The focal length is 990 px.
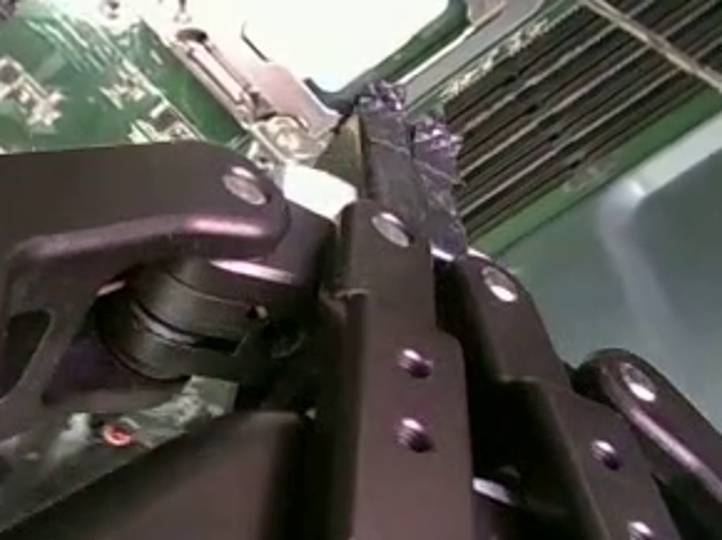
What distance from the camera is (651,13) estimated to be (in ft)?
0.79

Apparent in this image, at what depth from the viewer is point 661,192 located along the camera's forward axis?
0.847 ft

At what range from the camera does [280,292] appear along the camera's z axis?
0.363 ft

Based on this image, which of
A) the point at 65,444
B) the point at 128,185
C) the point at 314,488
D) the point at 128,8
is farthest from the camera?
the point at 65,444

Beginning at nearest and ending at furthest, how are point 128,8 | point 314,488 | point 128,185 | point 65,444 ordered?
point 314,488
point 128,185
point 128,8
point 65,444

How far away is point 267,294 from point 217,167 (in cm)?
1.6

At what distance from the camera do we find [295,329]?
0.11 metres

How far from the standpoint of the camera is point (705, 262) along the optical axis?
0.23 meters

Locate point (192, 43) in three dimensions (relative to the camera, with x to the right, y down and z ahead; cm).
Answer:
(-4.1, -5.5, 23.5)

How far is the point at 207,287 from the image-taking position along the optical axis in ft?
0.35

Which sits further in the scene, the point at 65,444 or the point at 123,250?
the point at 65,444

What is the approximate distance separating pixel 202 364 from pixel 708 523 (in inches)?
2.20

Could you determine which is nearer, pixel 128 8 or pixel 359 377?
pixel 359 377

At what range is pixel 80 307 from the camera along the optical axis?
9.7 centimetres

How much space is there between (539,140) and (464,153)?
0.02 meters

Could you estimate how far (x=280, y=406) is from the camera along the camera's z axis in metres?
0.11

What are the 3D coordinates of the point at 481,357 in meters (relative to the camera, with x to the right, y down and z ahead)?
(0.013, 0.009, 0.109)

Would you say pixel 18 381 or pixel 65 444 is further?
pixel 65 444

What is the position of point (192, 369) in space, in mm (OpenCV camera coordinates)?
(-19, 11, 109)

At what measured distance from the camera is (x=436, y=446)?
8.3 centimetres

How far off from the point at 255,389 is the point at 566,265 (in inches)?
6.31

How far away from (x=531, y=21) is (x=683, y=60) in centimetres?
4.0
